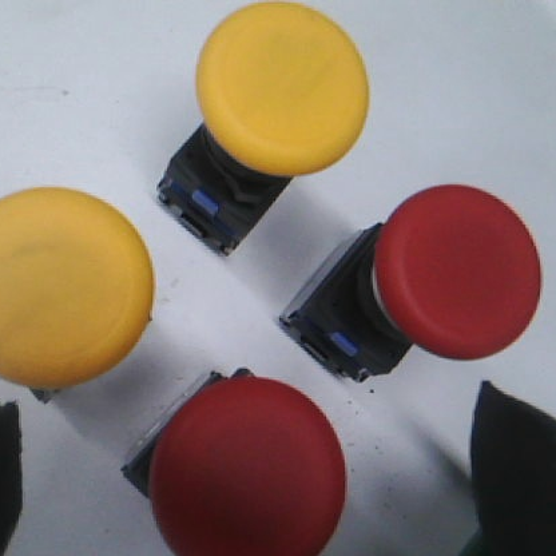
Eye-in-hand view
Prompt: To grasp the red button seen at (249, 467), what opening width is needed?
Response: 3.8 cm

